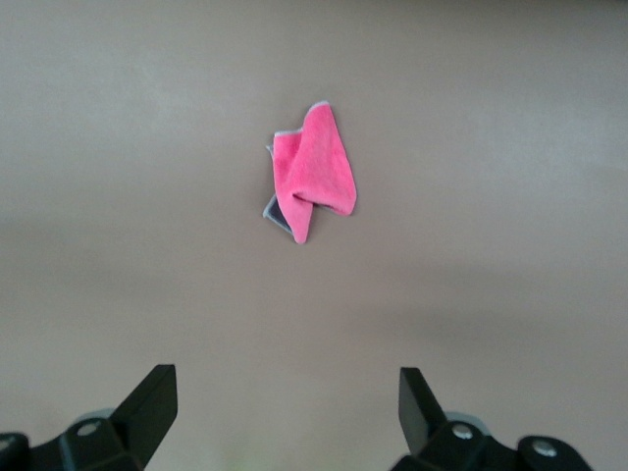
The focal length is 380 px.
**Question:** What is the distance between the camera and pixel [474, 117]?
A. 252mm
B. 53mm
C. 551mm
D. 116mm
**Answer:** C

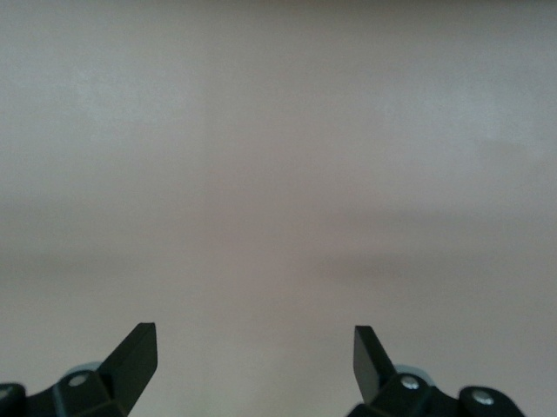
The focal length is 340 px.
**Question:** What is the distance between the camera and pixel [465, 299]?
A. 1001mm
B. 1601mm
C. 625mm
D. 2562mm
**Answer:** C

